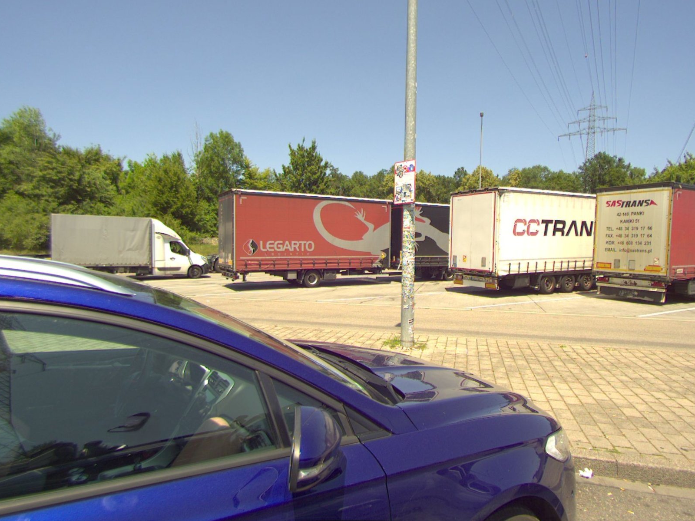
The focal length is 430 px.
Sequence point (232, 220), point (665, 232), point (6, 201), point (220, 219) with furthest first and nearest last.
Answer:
1. point (6, 201)
2. point (220, 219)
3. point (232, 220)
4. point (665, 232)

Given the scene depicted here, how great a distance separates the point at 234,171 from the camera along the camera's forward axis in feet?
135

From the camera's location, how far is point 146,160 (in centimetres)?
4413

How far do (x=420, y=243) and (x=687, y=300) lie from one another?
11.1m

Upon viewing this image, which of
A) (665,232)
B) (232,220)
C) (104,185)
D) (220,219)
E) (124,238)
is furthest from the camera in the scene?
(104,185)

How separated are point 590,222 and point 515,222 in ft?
8.99

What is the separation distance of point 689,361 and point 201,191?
147 feet

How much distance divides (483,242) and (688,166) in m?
33.7

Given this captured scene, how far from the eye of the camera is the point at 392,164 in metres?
6.61

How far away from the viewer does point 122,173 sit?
143ft

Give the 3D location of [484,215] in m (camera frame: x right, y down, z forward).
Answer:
(5.17, -1.64, 16.08)

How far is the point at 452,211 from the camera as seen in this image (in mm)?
17589

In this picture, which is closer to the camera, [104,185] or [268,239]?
[268,239]

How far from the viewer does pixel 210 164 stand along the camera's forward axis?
40.3 meters

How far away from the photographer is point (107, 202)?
38167 millimetres

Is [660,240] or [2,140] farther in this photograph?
[2,140]

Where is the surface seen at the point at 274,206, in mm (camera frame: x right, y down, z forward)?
(-3090, -2193, 18186)

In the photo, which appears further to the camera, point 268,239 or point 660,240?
point 268,239

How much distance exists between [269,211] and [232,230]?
1729 millimetres

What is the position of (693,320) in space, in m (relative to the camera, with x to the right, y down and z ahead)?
(8.76, 1.47, 10.74)

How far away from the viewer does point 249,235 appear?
17673 millimetres

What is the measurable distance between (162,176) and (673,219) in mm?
35534

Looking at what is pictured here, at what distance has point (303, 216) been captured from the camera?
61.8ft
